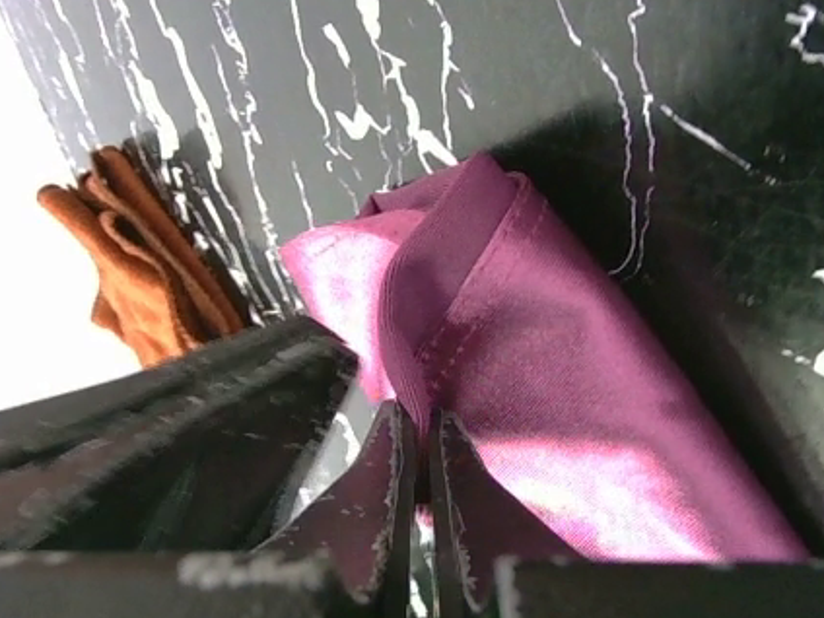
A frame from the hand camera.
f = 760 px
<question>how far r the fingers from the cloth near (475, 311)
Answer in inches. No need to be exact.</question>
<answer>1</answer>
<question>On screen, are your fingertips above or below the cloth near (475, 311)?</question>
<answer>below</answer>
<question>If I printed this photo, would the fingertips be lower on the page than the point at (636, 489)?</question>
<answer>no</answer>
